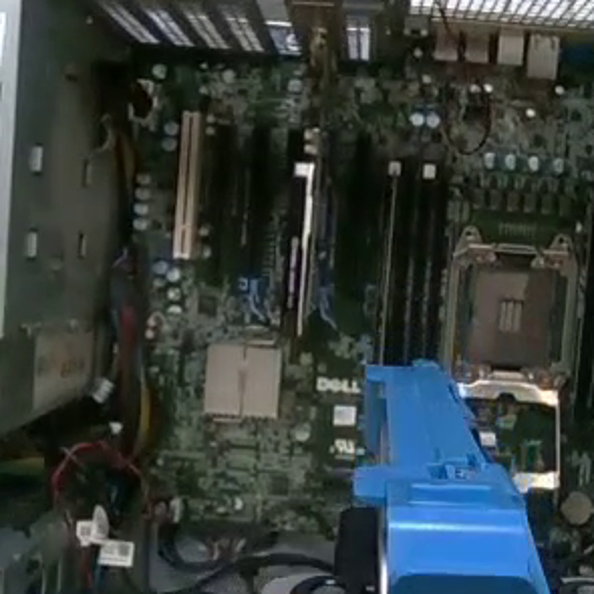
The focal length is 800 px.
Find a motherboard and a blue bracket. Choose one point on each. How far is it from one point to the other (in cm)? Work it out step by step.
Motherboard: pixel (387, 266), depth ≈ 48.3 cm
Blue bracket: pixel (450, 548), depth ≈ 11.0 cm
Difference across the image ≈ 5.3 cm
Depth difference = 48.3 - 11.0 = 37.3 cm
Straight-line distance = sqrt(difference across the image^2 + depth difference^2) = sqrt(5.3^2 + 37.3^2) = 37.7 cm
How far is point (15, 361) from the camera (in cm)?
35.7
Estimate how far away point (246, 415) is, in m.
0.486
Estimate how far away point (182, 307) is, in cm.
48.6
